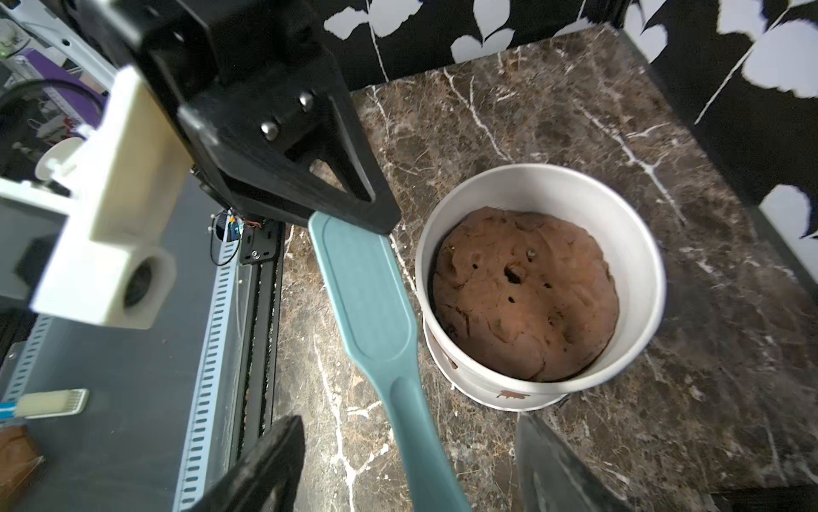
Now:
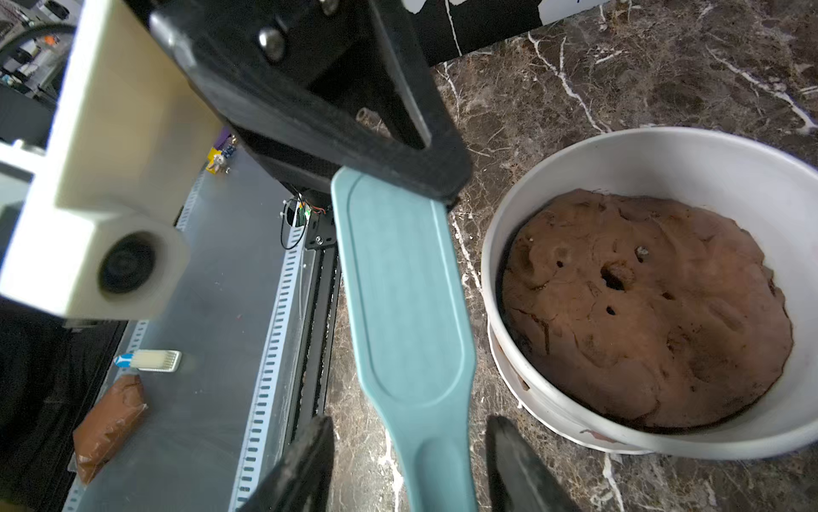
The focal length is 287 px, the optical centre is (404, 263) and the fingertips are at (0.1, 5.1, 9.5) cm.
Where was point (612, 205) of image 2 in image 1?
[510, 218]
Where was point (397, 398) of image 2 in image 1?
[373, 358]
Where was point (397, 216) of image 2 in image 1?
[357, 244]
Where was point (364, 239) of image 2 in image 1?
[337, 260]
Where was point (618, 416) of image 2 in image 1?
[520, 377]
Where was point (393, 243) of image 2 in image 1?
[357, 262]
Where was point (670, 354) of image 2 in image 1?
[550, 327]
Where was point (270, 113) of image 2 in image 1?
[271, 177]
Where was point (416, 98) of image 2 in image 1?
[364, 168]
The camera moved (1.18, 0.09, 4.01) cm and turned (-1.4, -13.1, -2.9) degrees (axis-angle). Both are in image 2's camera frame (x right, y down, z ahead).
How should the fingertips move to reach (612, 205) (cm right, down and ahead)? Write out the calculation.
In image 1: (510, 218)
Lens distortion: small
Corrected for the turn = (510, 218) rotated by (1.4, 13.1, 2.9) degrees = (596, 213)
Parallax in x = 596 − 612 = -16 px
Pixels from centre = 596 − 404 = 192 px
Depth = (focal length × move right − pixels from centre × move ahead) / parallax = (287 × 1.18 − 192 × 4.01) / (-16) = (338.66 − 769.92) / (-16) = -431.26 / (-16) = 27.0 cm
Right of the camera ≈ 19.6 cm
Down from the camera ≈ -5.1 cm
From the fingertips = (right, down, depth) − fingertips = (19.6, -5.1, 27.0) − (0.1, 5.1, 9.5) = (19.5, -10.2, 17.5) cm
Is that point where the fingertips would close? no
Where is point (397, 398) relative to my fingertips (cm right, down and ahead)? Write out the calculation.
In image 1: (373, 358)
Lens distortion: small
Corrected for the turn = (373, 358) rotated by (1.4, 13.1, 2.9) degrees = (434, 350)
Parallax in y = 350 − 398 = -48 px
Pixels from centre = 350 − 263 = 87 px
Depth = (focal length × move down − pixels from centre × move ahead) / parallax = (287 × 0.09 − 87 × 4.01) / (-48) = (25.83 − 348.87) / (-48) = -323.04 / (-48) = 6.7 cm
Right of the camera ≈ -0.2 cm
Down from the camera ≈ 2.9 cm
From the fingertips = (right, down, depth) − fingertips = (-0.2, 2.9, 6.7) − (0.1, 5.1, 9.5) = (-0.3, -2.2, -2.8) cm
Is that point where the fingertips would close? no
